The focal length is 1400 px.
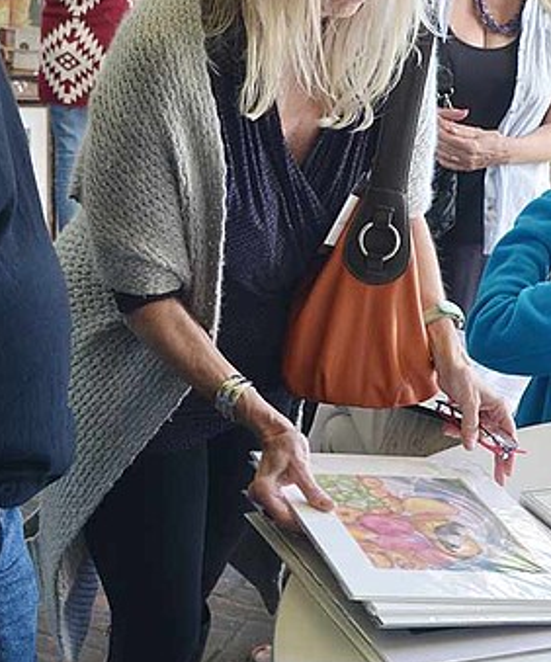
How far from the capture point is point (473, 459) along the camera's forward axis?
66.0 inches

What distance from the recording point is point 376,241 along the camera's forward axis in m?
1.72

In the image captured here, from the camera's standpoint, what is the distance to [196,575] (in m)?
1.77

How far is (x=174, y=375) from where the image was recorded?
1.71 m

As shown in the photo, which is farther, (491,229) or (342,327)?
(491,229)

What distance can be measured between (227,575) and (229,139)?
5.64 feet

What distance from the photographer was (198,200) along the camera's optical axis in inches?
64.9

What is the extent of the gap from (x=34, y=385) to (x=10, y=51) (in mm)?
3178

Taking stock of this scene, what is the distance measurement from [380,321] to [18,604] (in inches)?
24.1

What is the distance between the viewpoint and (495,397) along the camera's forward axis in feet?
5.62

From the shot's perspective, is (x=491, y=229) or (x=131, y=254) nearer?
(x=131, y=254)

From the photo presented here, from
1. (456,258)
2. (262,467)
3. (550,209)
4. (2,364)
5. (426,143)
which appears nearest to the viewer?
(2,364)

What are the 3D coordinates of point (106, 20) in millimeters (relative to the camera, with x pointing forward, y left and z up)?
(4139, 500, 921)

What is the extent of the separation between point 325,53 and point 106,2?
101 inches

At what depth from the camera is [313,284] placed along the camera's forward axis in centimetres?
174

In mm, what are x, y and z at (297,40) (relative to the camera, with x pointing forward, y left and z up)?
(1638, -26, 343)

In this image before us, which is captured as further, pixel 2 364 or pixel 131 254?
pixel 131 254

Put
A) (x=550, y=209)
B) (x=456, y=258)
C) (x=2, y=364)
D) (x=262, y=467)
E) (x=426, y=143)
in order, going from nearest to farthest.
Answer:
(x=2, y=364) → (x=262, y=467) → (x=426, y=143) → (x=550, y=209) → (x=456, y=258)

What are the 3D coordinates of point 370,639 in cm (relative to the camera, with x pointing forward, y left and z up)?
(124, -8, -27)

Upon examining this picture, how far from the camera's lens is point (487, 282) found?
6.99 feet

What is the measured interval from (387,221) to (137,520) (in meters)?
0.48

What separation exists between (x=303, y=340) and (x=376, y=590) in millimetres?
508

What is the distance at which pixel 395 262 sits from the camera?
173 centimetres
